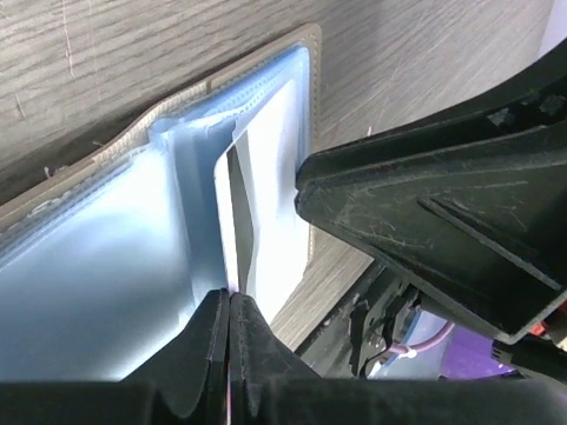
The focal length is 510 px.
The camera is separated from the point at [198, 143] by 0.133 m.
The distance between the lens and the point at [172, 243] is 0.137 m.
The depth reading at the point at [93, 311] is 0.116 m.
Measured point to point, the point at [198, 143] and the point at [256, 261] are 0.052 m apart.
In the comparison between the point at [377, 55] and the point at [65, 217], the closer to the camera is the point at [65, 217].
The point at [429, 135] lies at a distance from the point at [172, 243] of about 0.092 m.
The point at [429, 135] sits 0.173 m from the camera.
